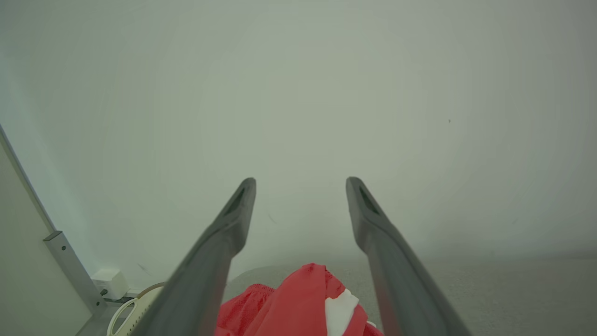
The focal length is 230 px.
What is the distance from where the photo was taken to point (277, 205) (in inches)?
20.50

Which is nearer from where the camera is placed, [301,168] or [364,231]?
[364,231]

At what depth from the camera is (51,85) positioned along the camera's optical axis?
0.481 metres

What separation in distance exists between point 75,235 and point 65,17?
21.72 inches

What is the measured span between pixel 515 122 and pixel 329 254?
46.6 centimetres

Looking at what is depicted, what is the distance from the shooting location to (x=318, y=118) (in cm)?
45.1

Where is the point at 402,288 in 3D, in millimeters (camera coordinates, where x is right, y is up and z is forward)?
(29, -31, 61)

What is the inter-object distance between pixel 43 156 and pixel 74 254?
0.928ft

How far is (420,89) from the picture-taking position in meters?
0.415

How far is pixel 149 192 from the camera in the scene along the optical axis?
0.544 metres

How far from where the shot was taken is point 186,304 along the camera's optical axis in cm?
5.7

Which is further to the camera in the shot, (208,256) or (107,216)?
(107,216)

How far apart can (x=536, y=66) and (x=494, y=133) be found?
0.436 feet

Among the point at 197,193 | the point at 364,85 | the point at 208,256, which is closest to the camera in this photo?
the point at 208,256

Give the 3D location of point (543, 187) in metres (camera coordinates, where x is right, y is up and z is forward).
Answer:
(0.514, -0.021, 0.442)

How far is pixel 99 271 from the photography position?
0.648 metres

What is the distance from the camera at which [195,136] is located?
1.600 feet
